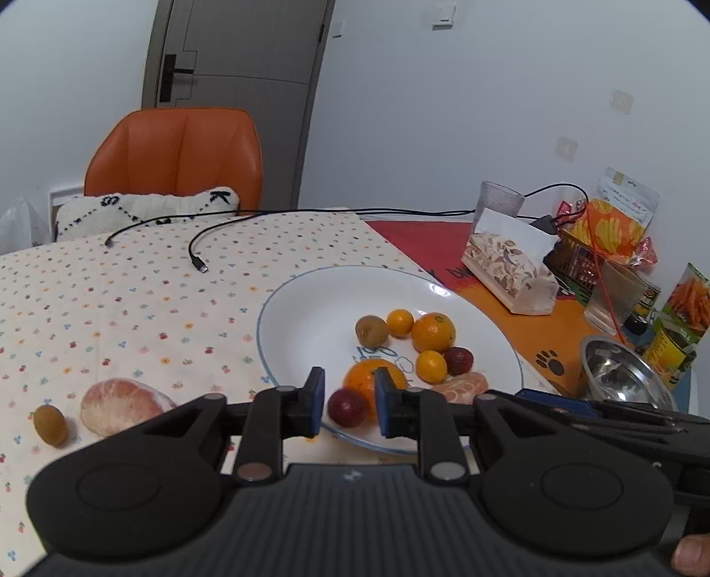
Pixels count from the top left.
Prompt: If you measured from the camera, would the dark red plum at (347, 406) or the dotted cloth at (132, 289) be closer? Tell me briefly.
Response: The nearer one is the dark red plum.

Prompt: What distance is the point at (402, 150) from the camera at? Tell me briefly.
Response: Looks like 109.6 cm.

Prompt: Could you figure out which of the point at (585, 134) and the point at (509, 95) is farther away? Tell me briefly.
Response: The point at (509, 95) is further away.

Prompt: Tell me the distance from the viewpoint to the point at (573, 238). Tell me briefly.
Response: Its depth is about 53.8 cm.

Prompt: Are the camera and the point at (549, 127) separated by more than 30 cm?
Response: Yes.

Prompt: how far the dark red plum at (347, 406) from the dotted cloth at (132, 289)
Tell me briefly.
Response: The distance is about 25.6 cm.

Prompt: Give me the range from the camera to the point at (88, 193). Tell me briefly.
Response: Estimated at 58.1 cm.

